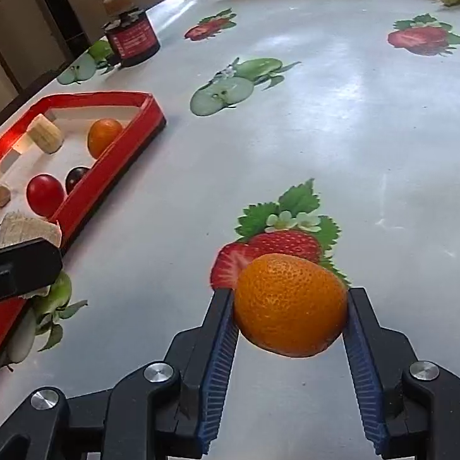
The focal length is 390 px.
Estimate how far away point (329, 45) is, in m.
0.343
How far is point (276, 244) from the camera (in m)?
0.207
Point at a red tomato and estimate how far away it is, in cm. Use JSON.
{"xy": [43, 192], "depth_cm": 25.4}
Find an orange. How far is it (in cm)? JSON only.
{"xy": [289, 303], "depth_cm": 10.5}
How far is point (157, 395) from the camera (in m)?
0.072
